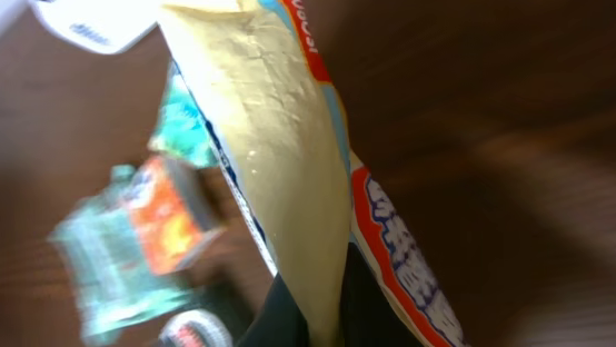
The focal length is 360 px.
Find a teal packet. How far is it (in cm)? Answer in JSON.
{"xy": [126, 296], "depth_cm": 25.7}
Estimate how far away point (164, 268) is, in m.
0.251
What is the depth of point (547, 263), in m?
0.171
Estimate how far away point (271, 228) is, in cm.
7.6
